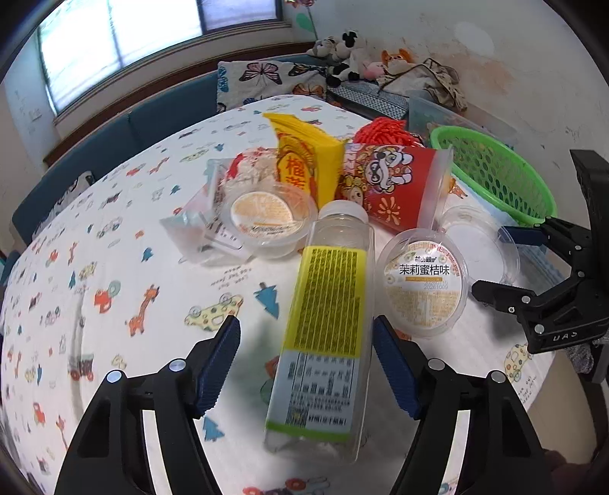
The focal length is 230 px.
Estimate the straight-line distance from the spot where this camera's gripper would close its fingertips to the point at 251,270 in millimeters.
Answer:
78

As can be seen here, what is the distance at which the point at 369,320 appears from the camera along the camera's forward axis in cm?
10.5

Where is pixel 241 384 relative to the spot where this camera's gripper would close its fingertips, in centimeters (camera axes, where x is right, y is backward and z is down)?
(-4.1, -0.7, 4.9)

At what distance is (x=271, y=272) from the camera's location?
18.7 centimetres

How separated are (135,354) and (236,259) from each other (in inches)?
4.96

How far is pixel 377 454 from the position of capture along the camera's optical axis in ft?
0.34

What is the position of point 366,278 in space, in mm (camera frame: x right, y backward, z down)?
(32, -118, 10)

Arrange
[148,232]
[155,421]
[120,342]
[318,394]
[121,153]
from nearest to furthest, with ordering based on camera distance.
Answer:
1. [318,394]
2. [155,421]
3. [120,342]
4. [148,232]
5. [121,153]

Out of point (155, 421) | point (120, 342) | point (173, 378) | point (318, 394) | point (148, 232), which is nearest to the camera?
point (173, 378)

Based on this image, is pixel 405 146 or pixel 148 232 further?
pixel 148 232

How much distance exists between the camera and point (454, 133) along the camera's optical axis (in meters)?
0.34

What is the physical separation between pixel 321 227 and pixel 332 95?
1.33 metres

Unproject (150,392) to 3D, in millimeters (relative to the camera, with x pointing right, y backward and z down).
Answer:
(-55, -61, 48)

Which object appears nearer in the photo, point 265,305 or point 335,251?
point 335,251

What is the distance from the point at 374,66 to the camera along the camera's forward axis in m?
0.86

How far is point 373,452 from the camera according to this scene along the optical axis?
0.340 ft

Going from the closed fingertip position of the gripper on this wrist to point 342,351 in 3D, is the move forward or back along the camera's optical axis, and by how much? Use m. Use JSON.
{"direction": "back", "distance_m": 0.034}

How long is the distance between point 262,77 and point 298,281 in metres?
1.19

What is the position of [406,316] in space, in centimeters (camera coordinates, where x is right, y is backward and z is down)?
(6.2, -12.9, 3.4)

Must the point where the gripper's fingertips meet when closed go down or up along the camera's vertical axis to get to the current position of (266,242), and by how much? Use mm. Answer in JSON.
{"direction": "up", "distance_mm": 47}

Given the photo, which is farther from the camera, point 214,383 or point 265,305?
point 265,305

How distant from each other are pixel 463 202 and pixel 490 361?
17.7 cm

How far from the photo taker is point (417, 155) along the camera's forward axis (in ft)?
0.47

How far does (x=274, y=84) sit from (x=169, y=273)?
44.56 inches

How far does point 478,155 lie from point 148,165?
2.178ft

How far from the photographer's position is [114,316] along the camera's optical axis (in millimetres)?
170

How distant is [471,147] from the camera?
357 mm
